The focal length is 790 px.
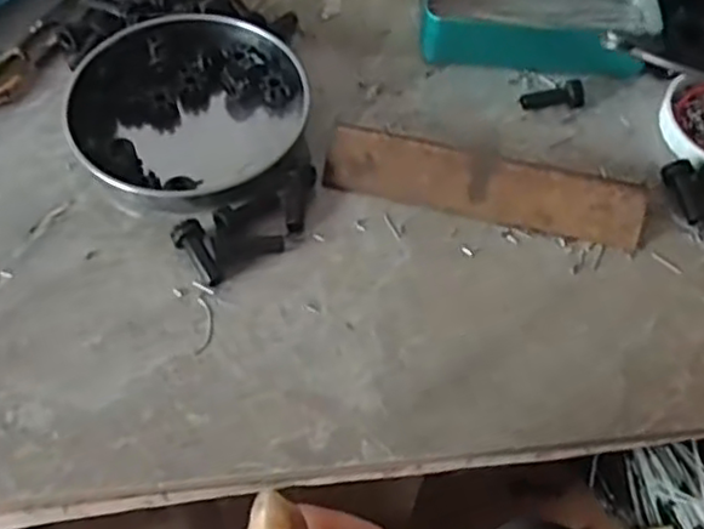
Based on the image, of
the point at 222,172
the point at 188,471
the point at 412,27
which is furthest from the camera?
the point at 412,27

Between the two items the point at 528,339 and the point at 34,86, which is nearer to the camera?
the point at 528,339

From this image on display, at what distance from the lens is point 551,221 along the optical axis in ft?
1.458

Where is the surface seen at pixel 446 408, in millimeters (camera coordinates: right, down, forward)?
(47, 71, 390)

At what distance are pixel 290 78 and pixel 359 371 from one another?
0.200 metres

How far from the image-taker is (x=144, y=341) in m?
0.402

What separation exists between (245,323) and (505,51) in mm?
256

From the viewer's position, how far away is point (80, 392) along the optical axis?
15.16 inches

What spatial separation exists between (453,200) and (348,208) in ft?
0.200

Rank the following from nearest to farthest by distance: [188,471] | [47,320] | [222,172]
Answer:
1. [188,471]
2. [47,320]
3. [222,172]

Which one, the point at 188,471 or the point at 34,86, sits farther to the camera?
the point at 34,86

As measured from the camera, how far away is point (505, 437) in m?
0.382

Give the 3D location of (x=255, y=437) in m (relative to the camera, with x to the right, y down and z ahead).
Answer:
(-0.046, 0.082, 0.375)

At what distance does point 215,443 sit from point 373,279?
0.398ft

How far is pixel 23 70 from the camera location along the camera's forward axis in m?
0.503

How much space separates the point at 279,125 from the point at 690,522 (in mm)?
905

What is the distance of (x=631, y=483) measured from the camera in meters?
1.149

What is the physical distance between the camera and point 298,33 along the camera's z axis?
0.538 m

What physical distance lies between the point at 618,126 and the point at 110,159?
31.3 cm

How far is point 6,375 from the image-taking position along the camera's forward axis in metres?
0.388

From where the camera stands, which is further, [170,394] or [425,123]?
[425,123]

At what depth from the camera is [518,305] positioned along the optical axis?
16.57 inches

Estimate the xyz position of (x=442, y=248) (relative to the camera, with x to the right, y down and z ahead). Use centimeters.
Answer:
(5.1, -0.9, 44.1)
